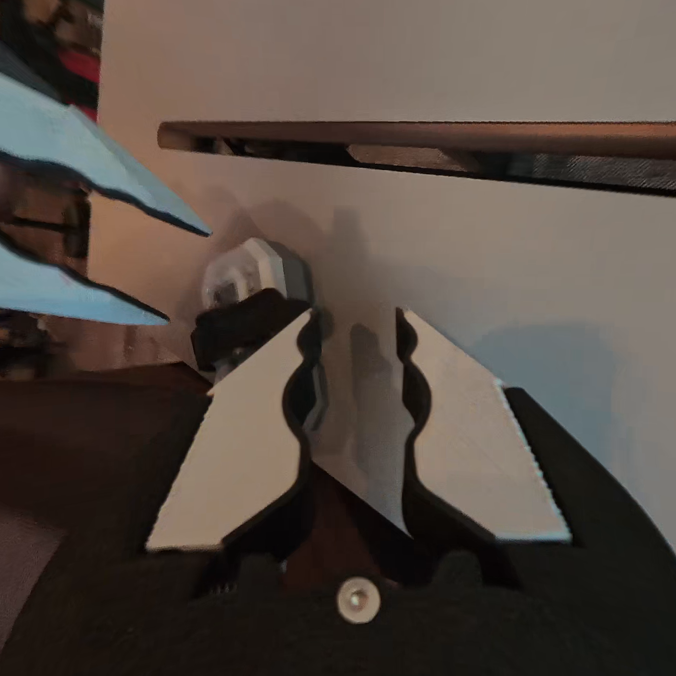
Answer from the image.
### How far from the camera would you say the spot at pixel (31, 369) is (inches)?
It's 132.6 in away.

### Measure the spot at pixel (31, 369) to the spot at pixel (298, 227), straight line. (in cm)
Roughly 402.4 cm.

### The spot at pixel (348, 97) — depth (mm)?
Estimated at 197 mm.

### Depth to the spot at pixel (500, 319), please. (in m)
The camera is 0.145 m from the spot at pixel (500, 319).

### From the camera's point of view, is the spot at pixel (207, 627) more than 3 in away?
Nope

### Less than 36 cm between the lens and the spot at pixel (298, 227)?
Yep

